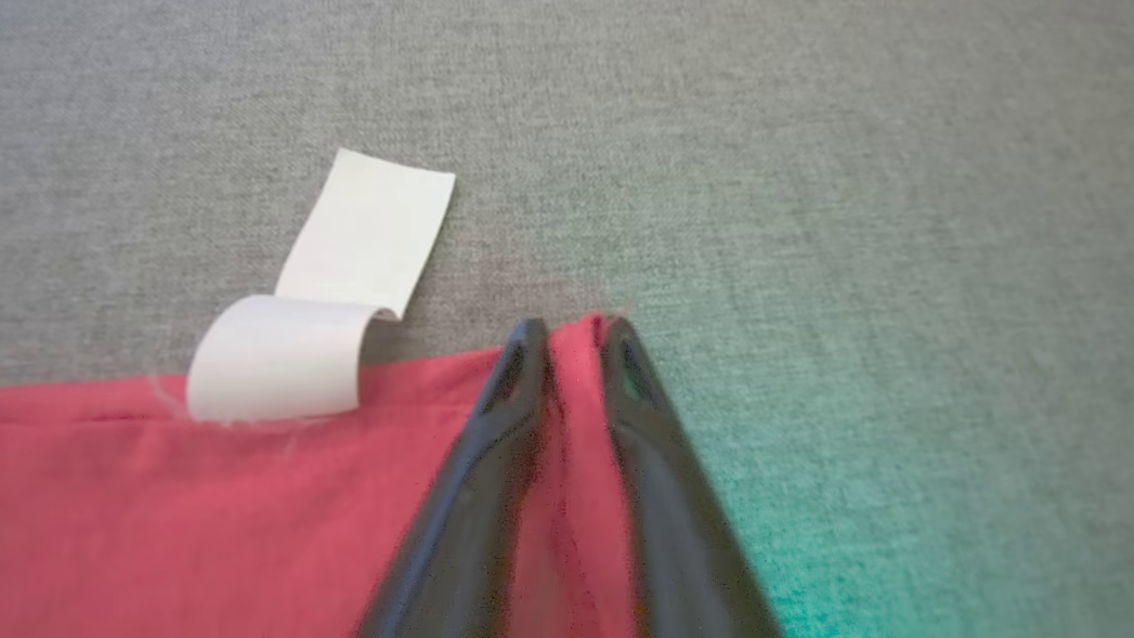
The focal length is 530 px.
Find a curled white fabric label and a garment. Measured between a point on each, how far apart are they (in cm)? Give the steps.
Curled white fabric label: at (273, 370), depth: about 8.3 cm
Garment: at (85, 517), depth: about 8.0 cm
Difference across the image: about 3.7 cm
Depth difference = 8.3 - 8.0 = 0.3 cm
Distance = sqrt(difference across the image^2 + depth difference^2) = sqrt(3.7^2 + 0.3^2) = 3.7 cm
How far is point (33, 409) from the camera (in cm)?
8.7
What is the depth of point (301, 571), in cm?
7.9
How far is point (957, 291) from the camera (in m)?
0.109
